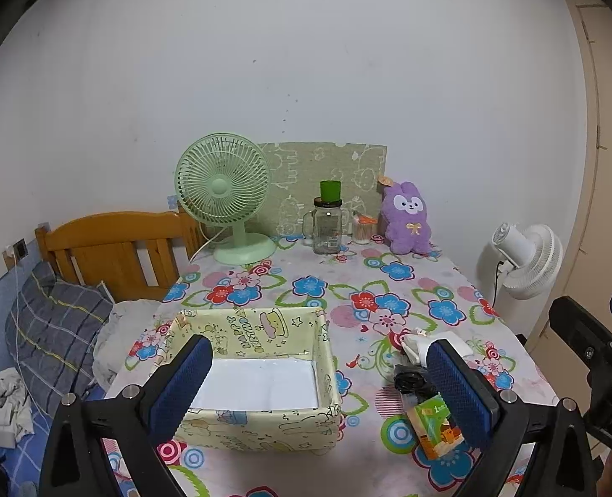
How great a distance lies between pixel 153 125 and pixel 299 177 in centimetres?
51.1

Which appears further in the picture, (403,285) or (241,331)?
(403,285)

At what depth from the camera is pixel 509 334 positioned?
1.199 feet

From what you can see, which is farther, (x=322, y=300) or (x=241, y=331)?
(x=322, y=300)

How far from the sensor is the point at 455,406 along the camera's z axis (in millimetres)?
71

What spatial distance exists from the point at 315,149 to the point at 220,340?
58.4 centimetres

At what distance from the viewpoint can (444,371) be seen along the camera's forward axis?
8.6 centimetres

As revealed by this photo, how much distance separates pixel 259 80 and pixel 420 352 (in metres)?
0.76

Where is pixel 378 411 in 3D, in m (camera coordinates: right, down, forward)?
(0.092, 0.209, 0.275)

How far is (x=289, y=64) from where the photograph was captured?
60.3 centimetres

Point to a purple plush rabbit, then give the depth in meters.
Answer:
(408,218), 0.675 meters

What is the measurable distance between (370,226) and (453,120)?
0.46 m

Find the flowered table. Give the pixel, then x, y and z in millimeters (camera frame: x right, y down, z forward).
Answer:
(315,289), at (21, 87, 543)

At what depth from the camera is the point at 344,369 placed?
345 mm

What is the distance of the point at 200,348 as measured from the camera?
0.10m

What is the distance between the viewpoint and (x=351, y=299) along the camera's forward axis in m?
0.50

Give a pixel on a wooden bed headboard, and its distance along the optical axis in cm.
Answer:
(114, 247), 78.3 cm

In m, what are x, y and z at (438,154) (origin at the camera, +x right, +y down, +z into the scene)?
(0.418, -0.307, 0.714)

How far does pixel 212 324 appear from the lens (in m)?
0.33

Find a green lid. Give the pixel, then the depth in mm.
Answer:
(331, 192), 634 mm

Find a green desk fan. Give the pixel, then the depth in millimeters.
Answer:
(225, 197), 533 millimeters

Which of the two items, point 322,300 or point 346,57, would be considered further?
point 346,57

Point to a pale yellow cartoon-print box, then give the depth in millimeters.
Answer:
(257,428), 193 millimeters
